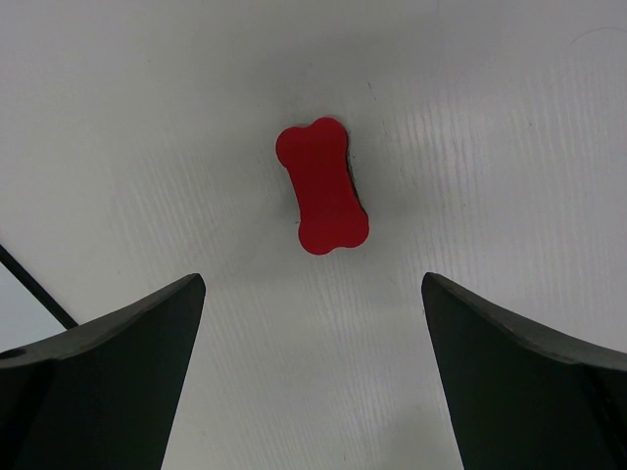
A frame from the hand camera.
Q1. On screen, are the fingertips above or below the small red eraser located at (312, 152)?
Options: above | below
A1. below

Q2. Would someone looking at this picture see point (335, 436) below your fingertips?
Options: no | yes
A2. yes

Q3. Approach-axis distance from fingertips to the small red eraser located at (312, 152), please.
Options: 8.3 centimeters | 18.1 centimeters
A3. 8.3 centimeters

